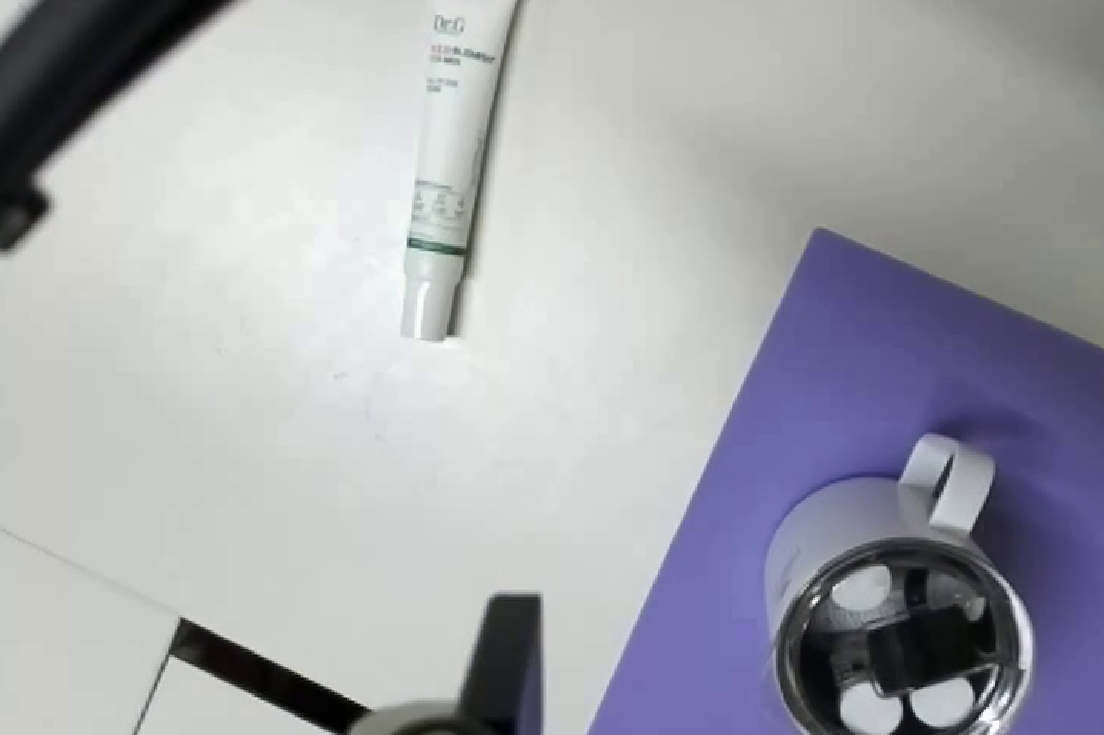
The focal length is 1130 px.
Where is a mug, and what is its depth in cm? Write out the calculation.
Location: (903, 640)
Edges: (771, 640), (1009, 584)
Span in the image = √((1009 - 771)² + (640 - 584)²) = 244 px
True span ≈ 8.0 cm
Distance = focal length × true span / span in the image = 1130 × 8.0 / 244 = 37.0 cm
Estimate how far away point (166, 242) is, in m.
0.46
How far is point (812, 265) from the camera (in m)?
0.44
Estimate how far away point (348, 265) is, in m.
0.45
